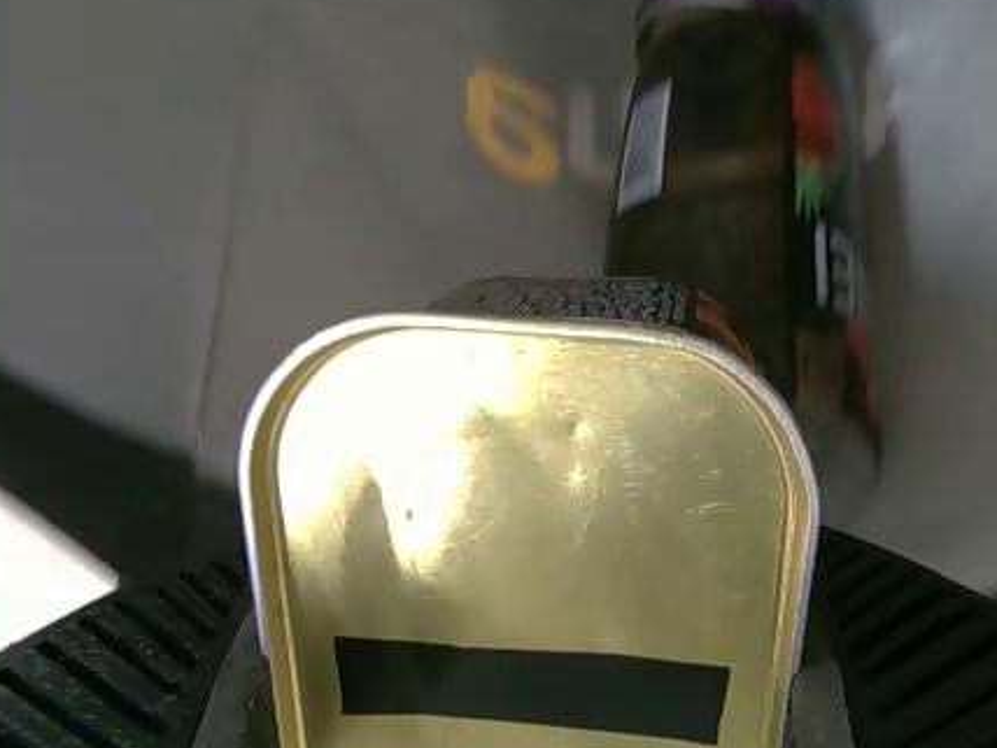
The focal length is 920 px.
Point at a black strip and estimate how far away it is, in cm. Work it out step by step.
Position in the image: (618, 695)
Opposite edges: (338, 672), (723, 704)
Size in pixels = sqrt((723 - 338)^2 + (704 - 672)^2) = 386 px
Real size ≈ 4.0 cm
Distance = focal length * real size / size in pixels = 920 * 4.0 / 386 = 9.5 cm
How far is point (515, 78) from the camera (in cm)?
29.8
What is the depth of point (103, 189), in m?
0.32
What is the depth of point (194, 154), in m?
0.32
